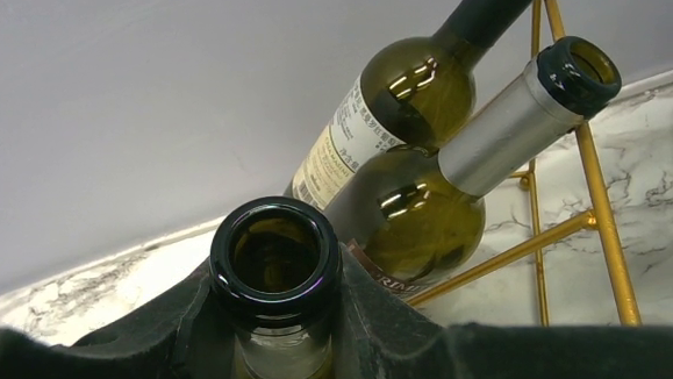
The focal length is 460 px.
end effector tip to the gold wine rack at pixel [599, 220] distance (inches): 4.0
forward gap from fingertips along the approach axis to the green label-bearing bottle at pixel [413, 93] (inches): 5.2
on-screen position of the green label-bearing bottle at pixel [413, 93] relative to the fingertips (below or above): above
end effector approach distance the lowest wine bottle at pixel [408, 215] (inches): 2.0
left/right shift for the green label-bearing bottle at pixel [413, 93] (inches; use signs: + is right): 2.7
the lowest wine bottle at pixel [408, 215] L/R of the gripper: right
